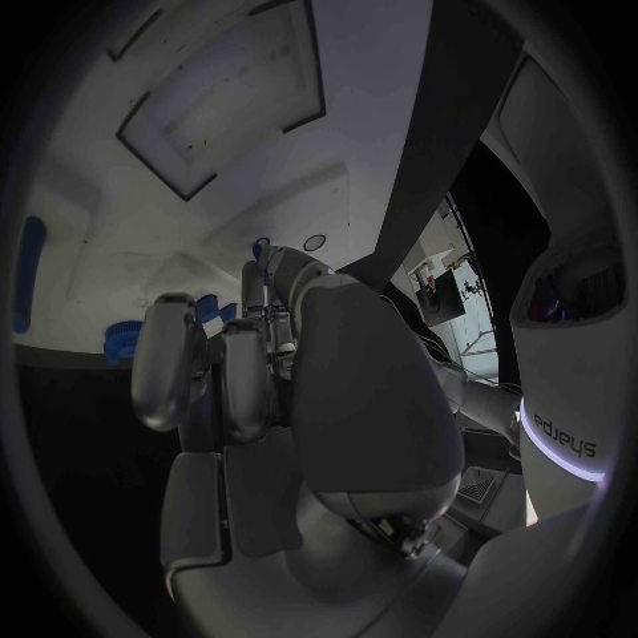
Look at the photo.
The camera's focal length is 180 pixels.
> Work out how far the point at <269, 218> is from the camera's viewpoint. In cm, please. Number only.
11.4
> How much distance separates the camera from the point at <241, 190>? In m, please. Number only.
0.091
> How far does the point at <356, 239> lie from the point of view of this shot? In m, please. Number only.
0.204
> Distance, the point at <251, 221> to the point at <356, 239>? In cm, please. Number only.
13.5
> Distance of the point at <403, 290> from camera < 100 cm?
No.
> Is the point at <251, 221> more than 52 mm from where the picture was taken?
Yes.
